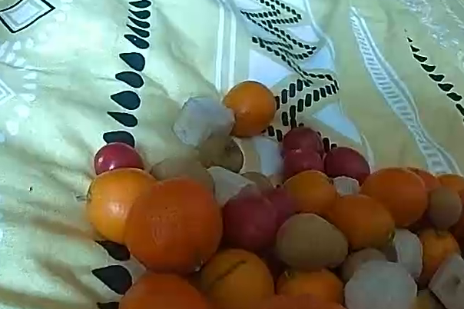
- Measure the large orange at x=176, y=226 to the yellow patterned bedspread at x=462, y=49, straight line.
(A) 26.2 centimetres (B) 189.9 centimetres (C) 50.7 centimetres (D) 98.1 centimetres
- (C) 50.7 centimetres
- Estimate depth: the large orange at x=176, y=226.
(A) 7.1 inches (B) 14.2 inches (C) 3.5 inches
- (A) 7.1 inches
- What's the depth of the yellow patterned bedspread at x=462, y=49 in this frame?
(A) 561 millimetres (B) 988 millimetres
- (A) 561 millimetres
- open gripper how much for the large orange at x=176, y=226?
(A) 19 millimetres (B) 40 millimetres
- (B) 40 millimetres
